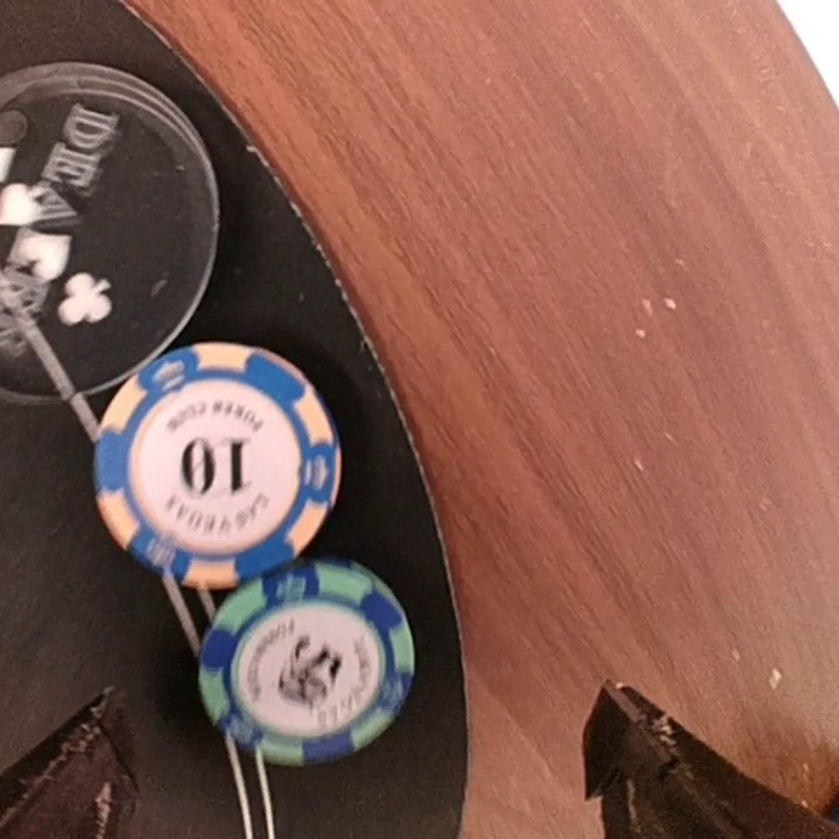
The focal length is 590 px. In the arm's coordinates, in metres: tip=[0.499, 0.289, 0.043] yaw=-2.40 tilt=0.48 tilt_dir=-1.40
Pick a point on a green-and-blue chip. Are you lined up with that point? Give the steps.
Green-and-blue chip: pixel (306, 661)
Where the gripper would land: (352, 706)
Gap right in the picture: about -0.008 m
Gap up in the picture: about 0.011 m
Picture right, in the arm's axes = (cos(yaw), sin(yaw)) = (cos(-2.40), sin(-2.40)) = (-0.737, -0.675)
Picture up, in the arm's axes = (-sin(yaw), cos(yaw)) = (0.675, -0.737)
Move = gap right * picture right + gap up * picture up = -0.008 * (-0.737, -0.675) + 0.011 * (0.675, -0.737) = (0.013, -0.003) m
Target = tip + move = (0.499, 0.289) + (0.013, -0.003) = (0.512, 0.286) m
Length of the move = sqrt(0.013^2 + (-0.003)^2) = 0.013 m
Lined up (within 0.02 m)? 0.013 < 0.02, so yes
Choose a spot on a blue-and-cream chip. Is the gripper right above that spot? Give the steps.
Blue-and-cream chip: pixel (217, 464)
Where the gripper would land: (352, 706)
Gap right in the picture: about -0.022 m
Gap up in the picture: about 0.047 m
Picture right, in the arm's axes = (cos(yaw), sin(yaw)) = (cos(-2.40), sin(-2.40)) = (-0.737, -0.675)
Picture up, in the arm's axes = (-sin(yaw), cos(yaw)) = (0.675, -0.737)
Move = gap right * picture right + gap up * picture up = -0.022 * (-0.737, -0.675) + 0.047 * (0.675, -0.737) = (0.048, -0.020) m
Target = tip + move = (0.499, 0.289) + (0.048, -0.020) = (0.547, 0.269) m
Length of the move = sqrt(0.048^2 + (-0.020)^2) = 0.052 m
Lined up (within 0.02 m)? 0.052 >= 0.02, so no
